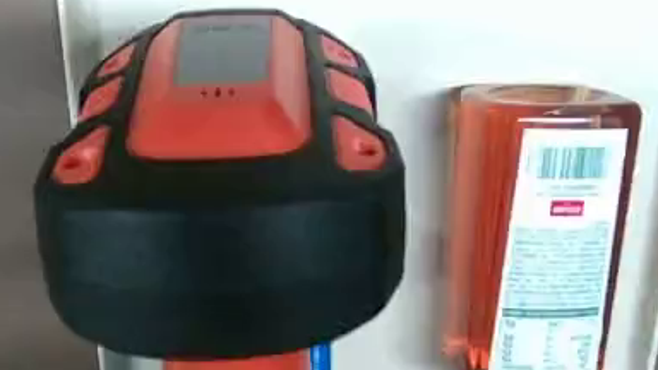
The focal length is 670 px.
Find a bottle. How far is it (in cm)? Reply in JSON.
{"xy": [540, 151], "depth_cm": 23.0}
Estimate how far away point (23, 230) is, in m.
0.302
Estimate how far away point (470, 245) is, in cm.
26.2
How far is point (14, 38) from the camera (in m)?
0.275
